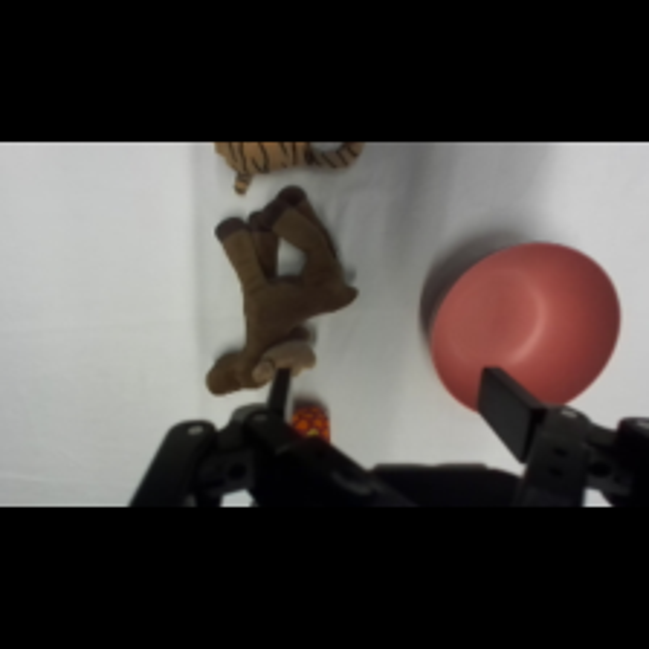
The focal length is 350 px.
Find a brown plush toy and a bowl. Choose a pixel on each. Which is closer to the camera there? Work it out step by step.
Brown plush toy: at (276, 308), depth ≈ 33.8 cm
Bowl: at (543, 314), depth ≈ 37.9 cm
Compare the depths: 33.8 < 37.9
Closer: brown plush toy
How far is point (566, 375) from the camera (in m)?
0.37
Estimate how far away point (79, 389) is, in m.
0.42
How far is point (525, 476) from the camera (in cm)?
7.8
